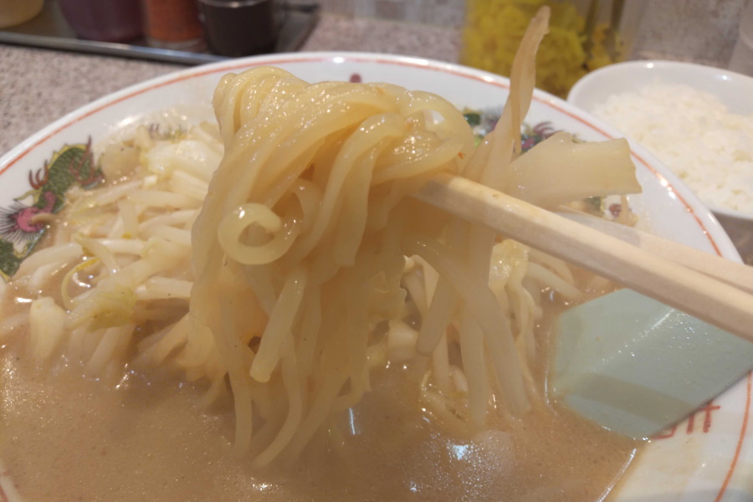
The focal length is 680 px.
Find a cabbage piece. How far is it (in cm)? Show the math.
Pixel: (572, 171)
Endpoints: (509, 177), (634, 166)
Size in pixels = √((634 − 509)² + (177 − 166)²) = 125 px
Real size ≈ 3.7 cm
Distance = focal length × real size ÷ size in pixels = 680 × 3.7 ÷ 125 = 20.1 cm
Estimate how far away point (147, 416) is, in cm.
26.7
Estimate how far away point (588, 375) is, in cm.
26.9
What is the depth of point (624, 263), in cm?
18.1
